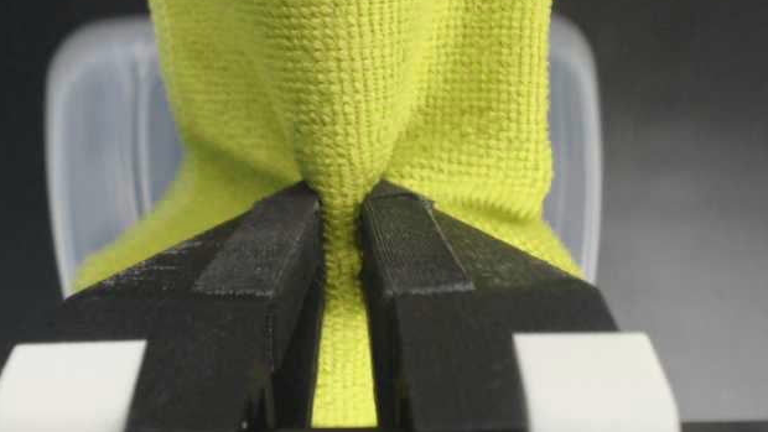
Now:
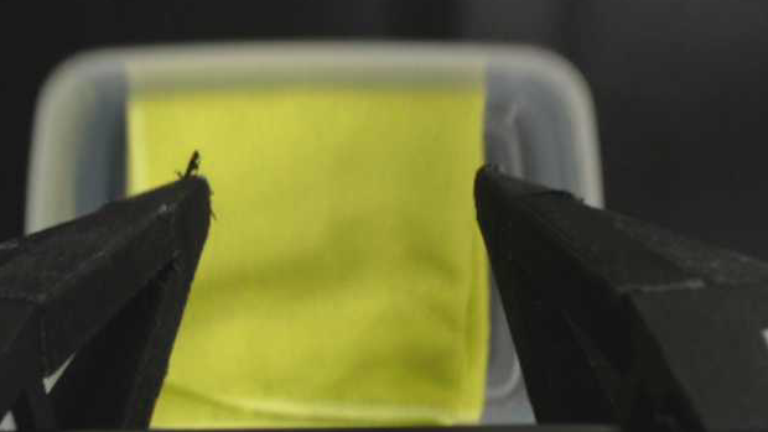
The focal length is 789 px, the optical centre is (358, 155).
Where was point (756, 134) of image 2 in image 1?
[763, 72]
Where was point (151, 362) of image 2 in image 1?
on the gripper
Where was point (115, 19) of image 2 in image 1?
out of view
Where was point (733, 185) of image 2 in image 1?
[734, 123]
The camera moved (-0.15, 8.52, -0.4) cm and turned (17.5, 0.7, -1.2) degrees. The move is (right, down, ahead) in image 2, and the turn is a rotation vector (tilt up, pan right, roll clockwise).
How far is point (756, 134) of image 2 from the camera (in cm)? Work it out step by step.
In image 1: (763, 72)
Lens distortion: small
Corrected for the turn = (763, 72) rotated by (-17.5, -0.7, 1.2) degrees = (756, 324)
Disparity in y = 324 − 134 = 190 px
Pixels from centre = 324 − 155 = 169 px
Depth = (focal length × move down − pixels from centre × move ahead) / disparity = (789 × 8.52 − 169 × (-0.4)) / 190 = (6722.28 − (-67.6)) / 190 = 6789.88 / 190 = 35.7 cm
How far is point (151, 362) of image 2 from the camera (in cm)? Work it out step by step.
In image 1: it moves with the camera, so can't triangulate
Depth by eye ≈ 13.2 cm
